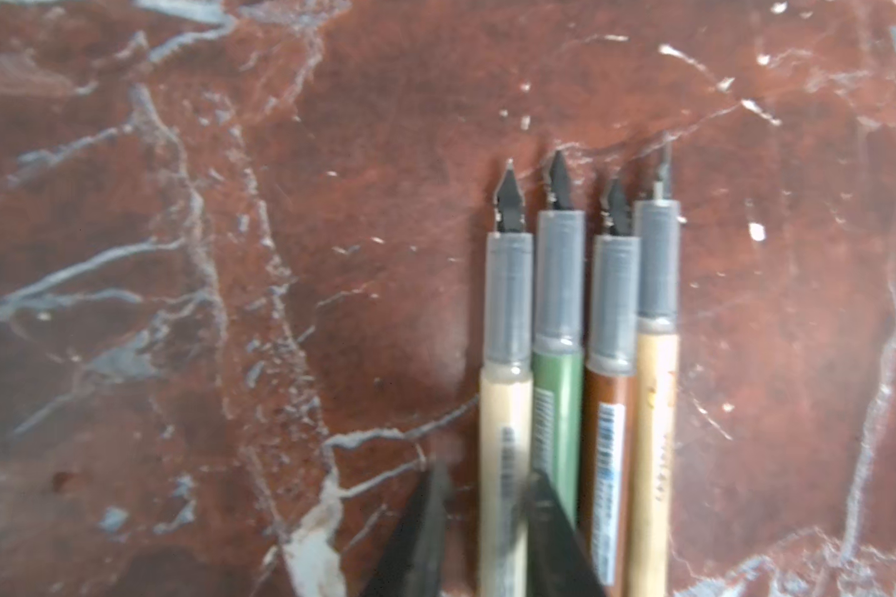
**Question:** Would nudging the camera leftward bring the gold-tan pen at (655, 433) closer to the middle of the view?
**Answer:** no

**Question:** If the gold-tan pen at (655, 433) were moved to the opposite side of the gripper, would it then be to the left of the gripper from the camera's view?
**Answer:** yes

